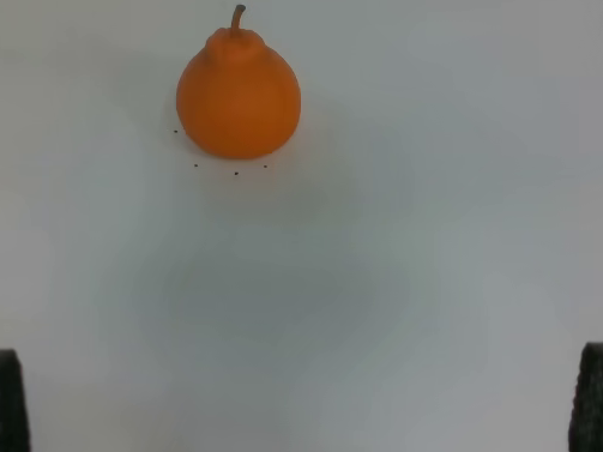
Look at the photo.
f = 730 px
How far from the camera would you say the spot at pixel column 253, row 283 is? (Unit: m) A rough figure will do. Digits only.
0.42
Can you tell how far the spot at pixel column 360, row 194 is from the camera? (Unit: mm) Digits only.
473
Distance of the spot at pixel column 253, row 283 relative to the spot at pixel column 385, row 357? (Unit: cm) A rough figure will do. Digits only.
9
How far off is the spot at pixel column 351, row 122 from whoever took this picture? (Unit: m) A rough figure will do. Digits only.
0.52
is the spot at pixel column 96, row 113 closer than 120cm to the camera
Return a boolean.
True
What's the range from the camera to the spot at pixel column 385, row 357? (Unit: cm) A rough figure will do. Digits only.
40
